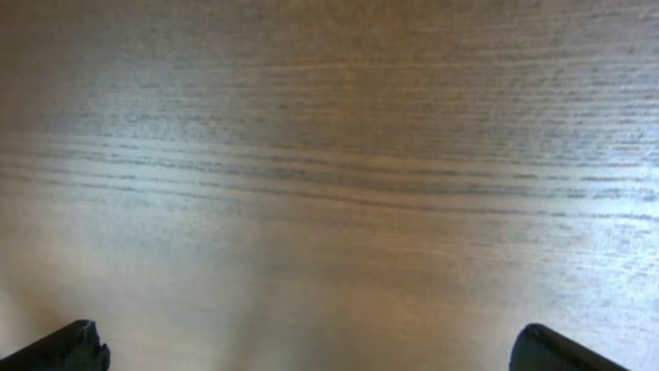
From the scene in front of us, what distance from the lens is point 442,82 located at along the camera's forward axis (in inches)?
6.36

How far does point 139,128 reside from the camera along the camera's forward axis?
8.44 inches

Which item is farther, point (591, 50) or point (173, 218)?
point (173, 218)

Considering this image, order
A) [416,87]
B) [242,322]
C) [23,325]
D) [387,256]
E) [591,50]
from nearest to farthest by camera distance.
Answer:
1. [591,50]
2. [416,87]
3. [387,256]
4. [242,322]
5. [23,325]

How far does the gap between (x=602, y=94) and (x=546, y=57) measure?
0.076 feet

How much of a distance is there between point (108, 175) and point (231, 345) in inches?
6.45

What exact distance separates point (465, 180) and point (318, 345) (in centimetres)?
17.1

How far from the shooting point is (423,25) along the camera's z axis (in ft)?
0.49

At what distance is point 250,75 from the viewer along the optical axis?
179mm

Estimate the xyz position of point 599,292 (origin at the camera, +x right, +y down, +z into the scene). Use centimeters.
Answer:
(12.3, 4.9, 20.6)

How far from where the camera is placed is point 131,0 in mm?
171

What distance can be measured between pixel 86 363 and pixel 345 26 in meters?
0.13

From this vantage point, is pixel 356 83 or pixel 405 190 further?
pixel 405 190

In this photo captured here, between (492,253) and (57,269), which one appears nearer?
(492,253)

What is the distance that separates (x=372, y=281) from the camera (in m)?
0.24

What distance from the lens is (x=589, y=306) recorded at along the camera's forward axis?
0.696 ft

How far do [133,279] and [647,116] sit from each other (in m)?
0.31

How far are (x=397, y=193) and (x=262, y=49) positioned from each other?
0.277ft

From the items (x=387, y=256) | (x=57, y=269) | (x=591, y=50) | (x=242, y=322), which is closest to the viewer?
(x=591, y=50)

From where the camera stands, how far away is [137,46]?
0.18 metres

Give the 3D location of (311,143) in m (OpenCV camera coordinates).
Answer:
(-0.008, -0.018, 0.193)

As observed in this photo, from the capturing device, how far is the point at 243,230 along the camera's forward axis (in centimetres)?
24.2

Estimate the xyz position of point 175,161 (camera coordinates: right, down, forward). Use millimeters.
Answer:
(-79, -13, 222)
